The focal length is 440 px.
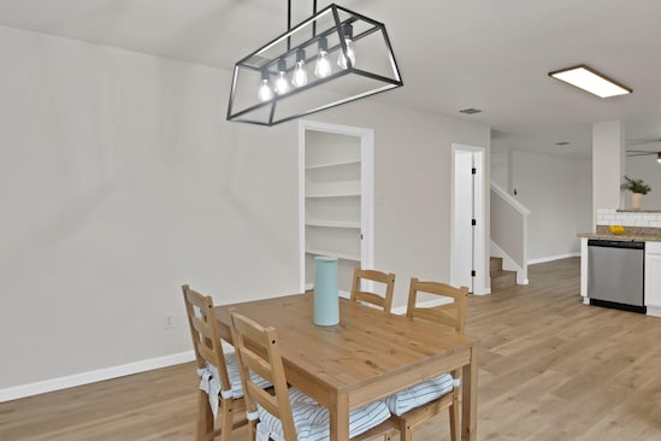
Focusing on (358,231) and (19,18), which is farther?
(358,231)

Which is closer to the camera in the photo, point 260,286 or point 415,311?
point 415,311

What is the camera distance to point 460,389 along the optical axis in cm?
212

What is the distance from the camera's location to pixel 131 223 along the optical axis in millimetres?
3415

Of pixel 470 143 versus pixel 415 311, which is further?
pixel 470 143

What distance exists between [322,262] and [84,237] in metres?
2.13

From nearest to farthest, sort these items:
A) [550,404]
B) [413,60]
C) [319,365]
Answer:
[319,365] < [550,404] < [413,60]

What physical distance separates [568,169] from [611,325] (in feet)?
22.2

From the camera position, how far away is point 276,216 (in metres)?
4.12

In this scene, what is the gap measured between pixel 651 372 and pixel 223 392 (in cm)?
332

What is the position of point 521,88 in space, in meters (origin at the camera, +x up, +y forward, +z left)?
(1.30, 4.27, -1.89)

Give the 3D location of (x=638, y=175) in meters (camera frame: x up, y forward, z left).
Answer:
(1.02, 9.77, -6.98)

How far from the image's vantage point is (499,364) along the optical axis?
11.7ft

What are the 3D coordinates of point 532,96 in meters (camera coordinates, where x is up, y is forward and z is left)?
(1.31, 4.59, -2.15)

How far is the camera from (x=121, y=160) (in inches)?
132

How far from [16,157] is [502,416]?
3.61 metres

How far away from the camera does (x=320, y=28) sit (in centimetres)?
293

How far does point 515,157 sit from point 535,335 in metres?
5.64

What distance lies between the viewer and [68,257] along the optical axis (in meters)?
3.18

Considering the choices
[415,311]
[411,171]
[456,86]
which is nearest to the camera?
[415,311]

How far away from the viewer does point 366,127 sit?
4.81 meters

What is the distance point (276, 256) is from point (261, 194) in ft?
1.96

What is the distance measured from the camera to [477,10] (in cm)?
259
